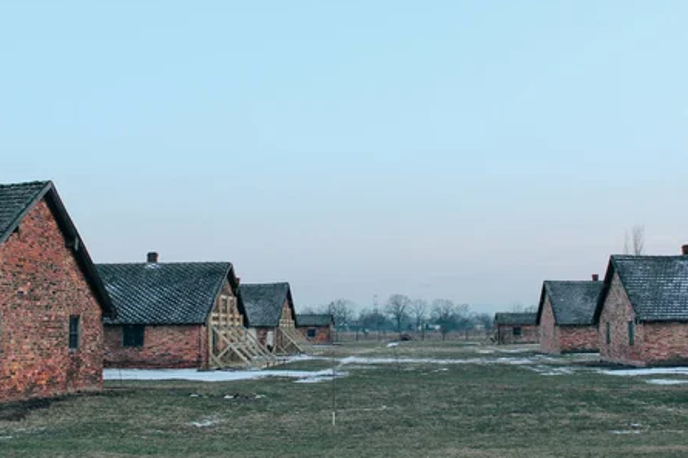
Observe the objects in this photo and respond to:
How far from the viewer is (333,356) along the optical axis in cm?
5001

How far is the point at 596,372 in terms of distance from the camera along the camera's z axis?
31.4 m

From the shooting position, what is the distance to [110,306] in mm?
25926

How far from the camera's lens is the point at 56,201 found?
2212 centimetres

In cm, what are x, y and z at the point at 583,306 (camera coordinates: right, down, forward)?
(1642, 528, 5330)

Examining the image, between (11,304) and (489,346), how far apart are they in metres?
56.4

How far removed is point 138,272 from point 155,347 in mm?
5645

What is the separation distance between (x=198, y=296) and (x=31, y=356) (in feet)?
53.0

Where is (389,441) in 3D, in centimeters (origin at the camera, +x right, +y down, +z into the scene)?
(76, 354, 1307)

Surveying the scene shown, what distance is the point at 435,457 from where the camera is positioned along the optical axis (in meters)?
11.4

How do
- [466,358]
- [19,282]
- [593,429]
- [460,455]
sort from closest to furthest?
[460,455]
[593,429]
[19,282]
[466,358]

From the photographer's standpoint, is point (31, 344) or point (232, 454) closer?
point (232, 454)

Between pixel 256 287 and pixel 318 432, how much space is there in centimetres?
4771

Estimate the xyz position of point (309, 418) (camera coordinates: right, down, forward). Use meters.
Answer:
(-0.73, 4.01, 16.71)

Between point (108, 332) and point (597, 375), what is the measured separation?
844 inches

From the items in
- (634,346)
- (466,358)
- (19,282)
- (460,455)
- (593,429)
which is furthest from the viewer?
(466,358)

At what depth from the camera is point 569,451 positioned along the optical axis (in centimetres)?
1168

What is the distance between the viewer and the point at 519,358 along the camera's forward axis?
4523 centimetres

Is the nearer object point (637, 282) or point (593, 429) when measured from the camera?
point (593, 429)

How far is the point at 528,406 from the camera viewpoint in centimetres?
1851

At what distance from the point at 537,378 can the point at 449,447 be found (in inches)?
648

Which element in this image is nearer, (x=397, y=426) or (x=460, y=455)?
(x=460, y=455)

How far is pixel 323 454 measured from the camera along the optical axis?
11772 mm
